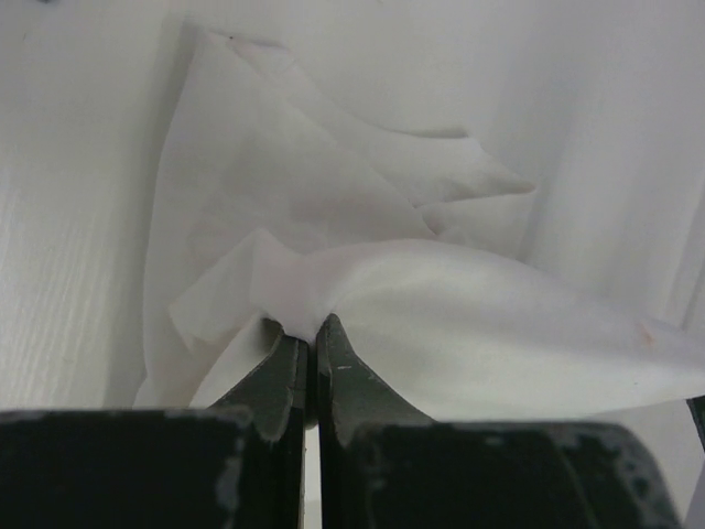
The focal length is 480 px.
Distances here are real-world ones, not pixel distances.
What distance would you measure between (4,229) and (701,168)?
586mm

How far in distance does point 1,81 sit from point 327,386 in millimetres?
195

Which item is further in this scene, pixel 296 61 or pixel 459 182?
pixel 459 182

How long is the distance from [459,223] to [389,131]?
0.277 ft

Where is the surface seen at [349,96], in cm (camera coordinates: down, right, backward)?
(-9.5, -0.2, -27.2)

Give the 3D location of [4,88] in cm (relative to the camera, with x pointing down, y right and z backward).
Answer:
(-7.3, -14.3, -18.6)

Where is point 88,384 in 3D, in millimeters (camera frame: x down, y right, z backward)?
(58, -128, -222)

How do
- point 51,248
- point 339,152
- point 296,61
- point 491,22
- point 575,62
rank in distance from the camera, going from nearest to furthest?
1. point 51,248
2. point 296,61
3. point 339,152
4. point 491,22
5. point 575,62

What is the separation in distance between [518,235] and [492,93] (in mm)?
105

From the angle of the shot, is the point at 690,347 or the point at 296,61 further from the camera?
the point at 296,61

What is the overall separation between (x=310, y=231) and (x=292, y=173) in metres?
0.034

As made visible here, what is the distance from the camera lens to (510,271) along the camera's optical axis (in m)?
0.189

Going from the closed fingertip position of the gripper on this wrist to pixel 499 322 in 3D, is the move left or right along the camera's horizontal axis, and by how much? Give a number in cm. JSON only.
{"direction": "right", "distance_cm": 6.7}

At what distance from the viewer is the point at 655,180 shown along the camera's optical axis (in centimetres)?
45.5

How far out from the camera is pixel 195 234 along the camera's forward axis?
0.238 meters

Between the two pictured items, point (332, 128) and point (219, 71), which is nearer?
point (219, 71)

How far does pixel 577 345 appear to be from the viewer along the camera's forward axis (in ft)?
0.633

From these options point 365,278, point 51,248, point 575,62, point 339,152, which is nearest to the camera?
point 365,278

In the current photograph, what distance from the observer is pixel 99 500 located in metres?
0.029

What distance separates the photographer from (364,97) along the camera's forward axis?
0.277 m

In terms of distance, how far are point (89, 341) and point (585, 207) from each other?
1.238ft

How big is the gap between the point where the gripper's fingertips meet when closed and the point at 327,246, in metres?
0.134

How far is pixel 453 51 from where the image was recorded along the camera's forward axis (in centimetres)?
30.6

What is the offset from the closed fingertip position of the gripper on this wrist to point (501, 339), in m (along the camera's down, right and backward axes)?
(0.009, 0.067, -0.032)

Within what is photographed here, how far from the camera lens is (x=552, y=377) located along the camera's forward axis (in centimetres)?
18.9

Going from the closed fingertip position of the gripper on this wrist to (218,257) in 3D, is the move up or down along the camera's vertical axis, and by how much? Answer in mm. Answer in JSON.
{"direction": "up", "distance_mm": 23}

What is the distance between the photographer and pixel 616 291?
17.83 inches
